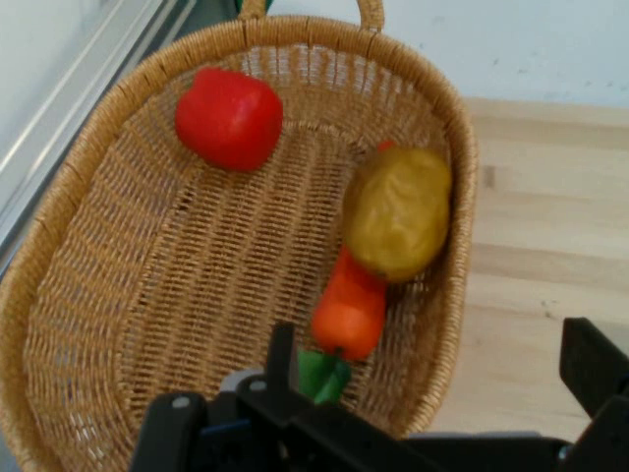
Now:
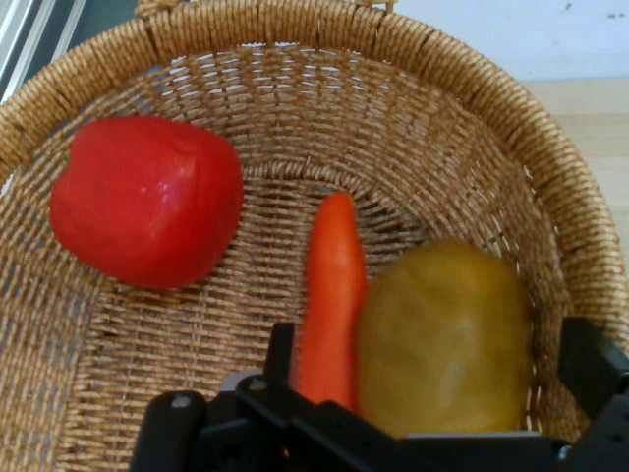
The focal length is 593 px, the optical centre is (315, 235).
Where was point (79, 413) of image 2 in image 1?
[163, 238]
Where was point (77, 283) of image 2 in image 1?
[171, 170]
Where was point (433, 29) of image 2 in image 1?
[400, 43]
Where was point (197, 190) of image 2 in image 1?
[259, 107]
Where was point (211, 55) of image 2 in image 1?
[275, 49]
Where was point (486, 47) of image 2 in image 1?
hidden
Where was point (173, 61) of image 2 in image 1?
[253, 49]
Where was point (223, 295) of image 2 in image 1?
[259, 186]
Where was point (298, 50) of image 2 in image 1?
[326, 52]
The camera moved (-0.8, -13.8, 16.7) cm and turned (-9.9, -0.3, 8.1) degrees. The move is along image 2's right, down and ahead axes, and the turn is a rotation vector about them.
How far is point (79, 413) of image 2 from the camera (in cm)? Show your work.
Match in image 1: (163, 238)
Lens distortion: small
With the camera's turn undone = (163, 238) rotated by (9.9, 0.3, -8.1) degrees = (159, 157)
Shift in y = 157 - 413 = -256 px
Pixels from centre = 157 - 235 = -78 px
Depth = (focal length · move down - pixels from centre · move ahead) / shift = (593 · (-13.8) - (-78) · 16.7) / (-256) = (-8183.4 - (-1302.6)) / (-256) = -6880.8 / (-256) = 26.9 cm
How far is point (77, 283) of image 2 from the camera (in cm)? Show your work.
Match in image 1: (171, 170)
Lens distortion: small
With the camera's turn undone = (171, 170) rotated by (9.9, 0.3, -8.1) degrees = (154, 86)
Shift in y = 86 - 283 = -197 px
Pixels from centre = 86 - 235 = -149 px
Depth = (focal length · move down - pixels from centre · move ahead) / shift = (593 · (-13.8) - (-149) · 16.7) / (-197) = (-8183.4 - (-2488.3)) / (-197) = -5695.1 / (-197) = 28.9 cm
